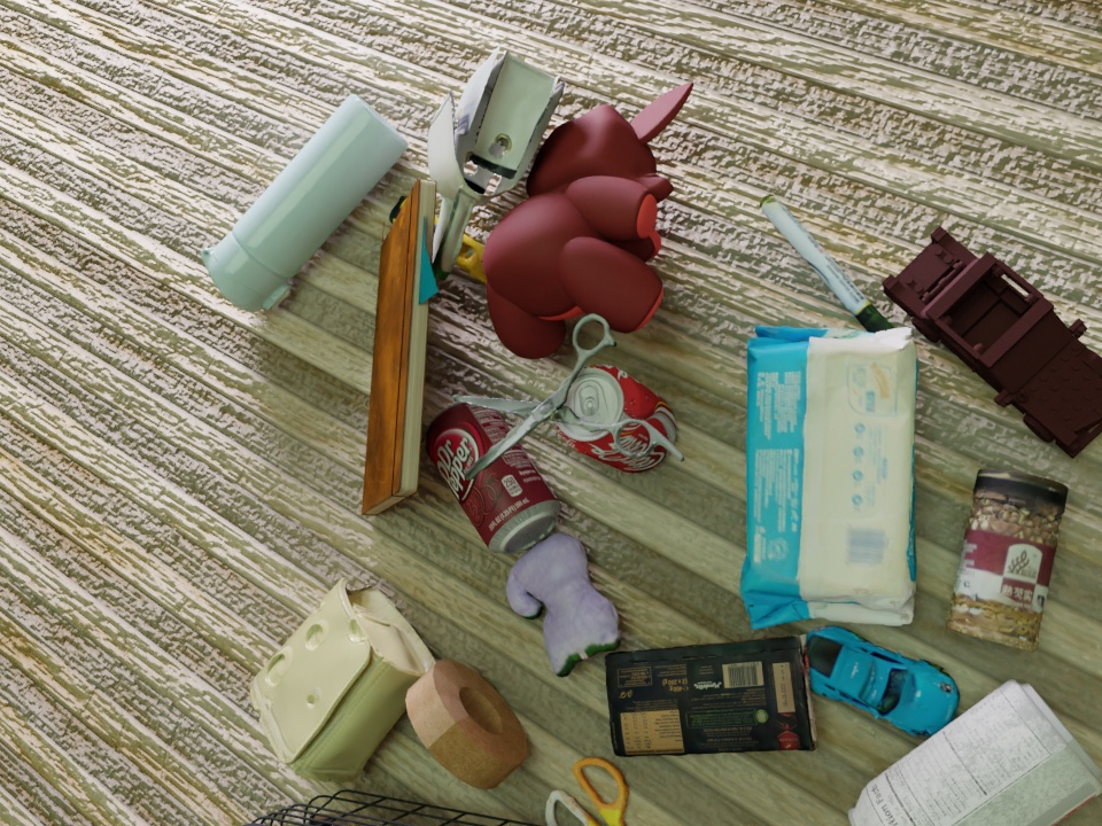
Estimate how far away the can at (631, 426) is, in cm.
75.3
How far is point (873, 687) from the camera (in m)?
0.674
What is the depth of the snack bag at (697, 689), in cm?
72.3
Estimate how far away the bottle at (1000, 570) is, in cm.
66.6
